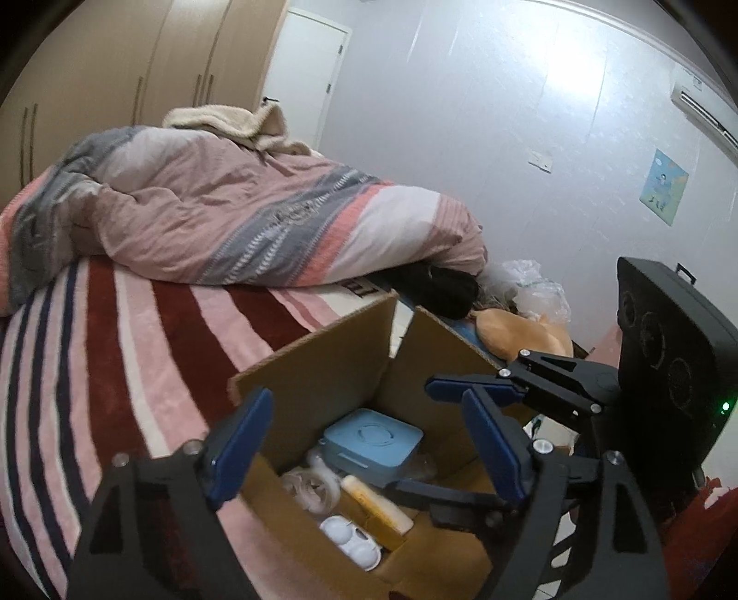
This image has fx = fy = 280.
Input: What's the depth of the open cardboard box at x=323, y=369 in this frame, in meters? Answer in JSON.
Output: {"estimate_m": 0.202}
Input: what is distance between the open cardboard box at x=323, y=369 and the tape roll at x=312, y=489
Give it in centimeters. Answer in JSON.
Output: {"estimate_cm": 12.7}
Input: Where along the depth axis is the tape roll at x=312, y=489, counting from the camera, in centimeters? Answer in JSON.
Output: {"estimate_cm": 22.4}
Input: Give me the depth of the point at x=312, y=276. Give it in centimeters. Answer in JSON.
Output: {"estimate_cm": 50.8}
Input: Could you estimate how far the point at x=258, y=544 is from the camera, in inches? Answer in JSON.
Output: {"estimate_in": 7.2}
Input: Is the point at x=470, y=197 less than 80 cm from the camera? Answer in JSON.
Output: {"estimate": false}
